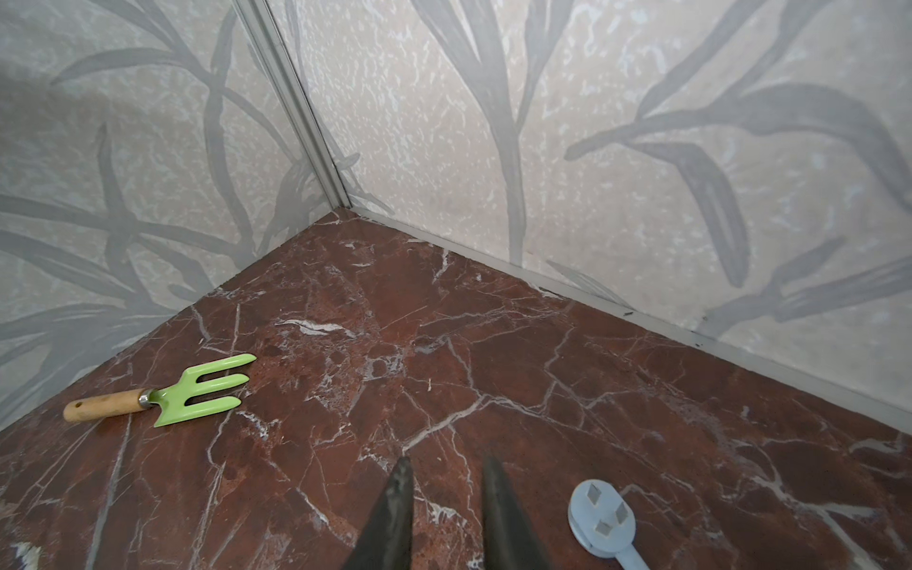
What is the depth gap between the gripper fingertips and the green hand fork located at x=134, y=400, along the approach direction only, in mm? No need to be exact.
189
If you want to line up with the green hand fork located at x=134, y=400, is it a left or a right move?
left
